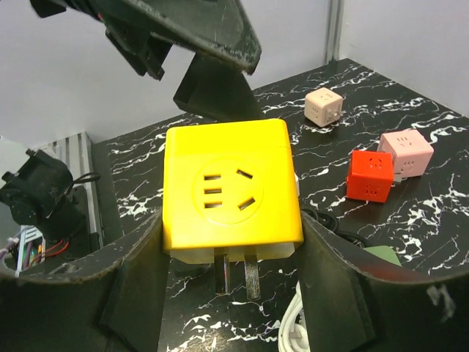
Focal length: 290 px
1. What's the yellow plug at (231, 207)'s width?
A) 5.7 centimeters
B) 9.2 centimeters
A)
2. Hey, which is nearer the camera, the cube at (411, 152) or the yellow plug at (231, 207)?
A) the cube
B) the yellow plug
B)
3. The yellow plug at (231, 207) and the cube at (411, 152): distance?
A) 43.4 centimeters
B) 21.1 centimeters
A)
